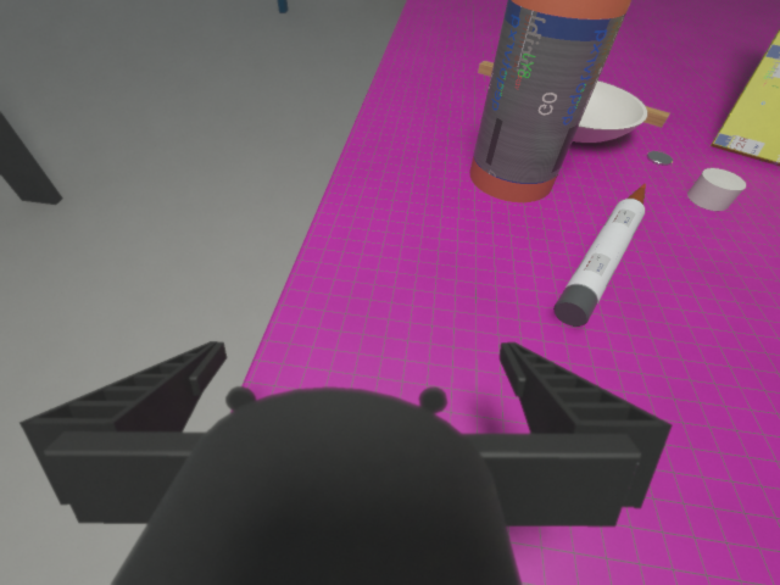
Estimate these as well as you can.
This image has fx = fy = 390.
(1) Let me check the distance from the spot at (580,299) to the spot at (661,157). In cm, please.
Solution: 20.9
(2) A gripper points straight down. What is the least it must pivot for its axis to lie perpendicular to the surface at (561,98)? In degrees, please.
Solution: 90
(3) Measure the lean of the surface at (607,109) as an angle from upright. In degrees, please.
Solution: 48
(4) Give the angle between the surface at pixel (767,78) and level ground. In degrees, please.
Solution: 50
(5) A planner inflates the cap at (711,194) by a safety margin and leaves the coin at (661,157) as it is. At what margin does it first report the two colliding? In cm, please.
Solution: 3.2
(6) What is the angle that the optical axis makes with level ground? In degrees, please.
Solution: 49
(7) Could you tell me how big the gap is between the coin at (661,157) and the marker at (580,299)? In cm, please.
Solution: 5.5
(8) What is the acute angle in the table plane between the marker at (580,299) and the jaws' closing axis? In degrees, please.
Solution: 53
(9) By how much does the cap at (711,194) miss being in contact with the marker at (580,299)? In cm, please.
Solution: 3.6
